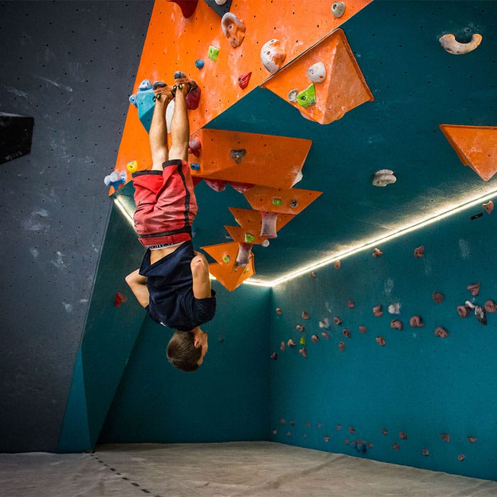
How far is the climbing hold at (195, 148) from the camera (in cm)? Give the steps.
Edges: (195, 138), (195, 156)
Actual span ≈ 11.0 cm
Span in pixels = 156 − 138 = 18 px
Focal length ≈ 530 px
Depth = focal length × actual span / span in pixels = 530 × 11.0 / 18 = 323.9 cm
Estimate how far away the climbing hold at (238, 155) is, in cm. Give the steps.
Edges: (229, 155), (246, 155)
Actual span ≈ 9.8 cm
Span in pixels = 246 − 229 = 17 px
Depth = focal length × actual span / span in pixels = 530 × 9.8 / 17 = 305.5 cm
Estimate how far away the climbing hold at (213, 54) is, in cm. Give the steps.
Edges: (213, 46), (213, 61)
Actual span ≈ 8.2 cm
Span in pixels = 61 − 46 = 15 px
Depth = focal length × actual span / span in pixels = 530 × 8.2 / 15 = 289.7 cm
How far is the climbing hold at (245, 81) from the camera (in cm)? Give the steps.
Edges: (249, 71), (243, 90)
Actual span ≈ 9.5 cm
Span in pixels = √((249 − 243)² + (90 − 71)²) = 20 px
Depth = focal length × actual span / span in pixels = 530 × 9.5 / 20 = 251.8 cm
